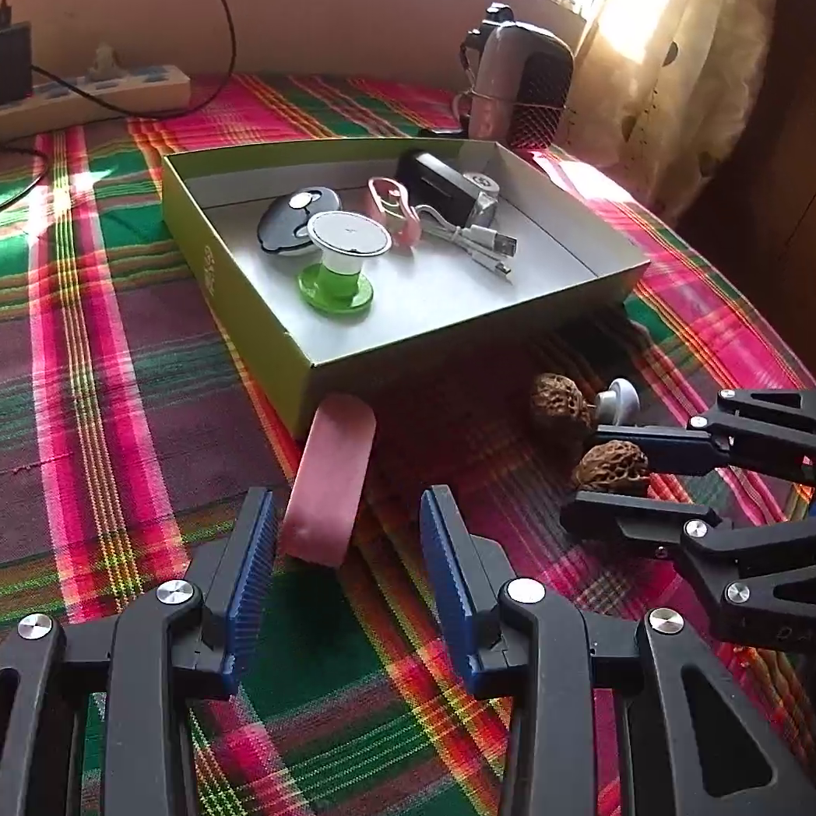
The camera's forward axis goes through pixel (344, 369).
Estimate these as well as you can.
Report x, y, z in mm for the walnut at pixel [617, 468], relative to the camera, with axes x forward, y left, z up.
144, -93, -31
